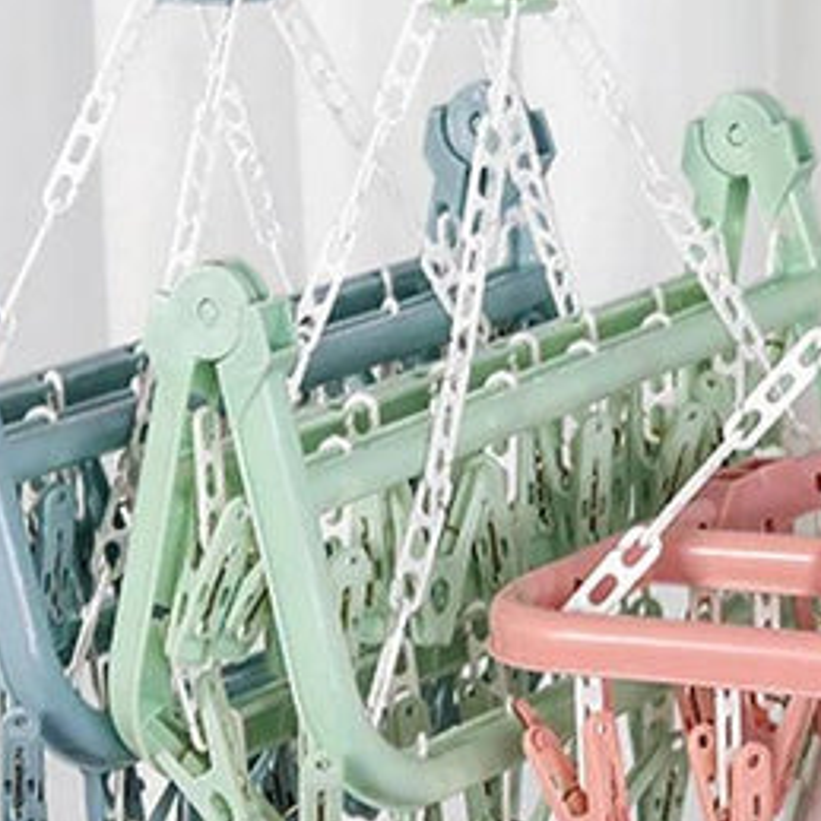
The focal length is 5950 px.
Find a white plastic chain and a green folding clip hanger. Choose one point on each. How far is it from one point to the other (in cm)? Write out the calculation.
White plastic chain: at (454, 369), depth ≈ 194.9 cm
Green folding clip hanger: at (385, 464), depth ≈ 193.1 cm
Gap in the image plane ≈ 3.8 cm
Depth gap = 194.9 - 193.1 = 1.8 cm
Straight-line distance = √(gap in the image plane² + depth gap²) = √(3.8² + 1.8²) = 4.2 cm
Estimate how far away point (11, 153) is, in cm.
249.7
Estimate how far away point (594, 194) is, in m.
2.335
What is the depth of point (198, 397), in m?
1.918
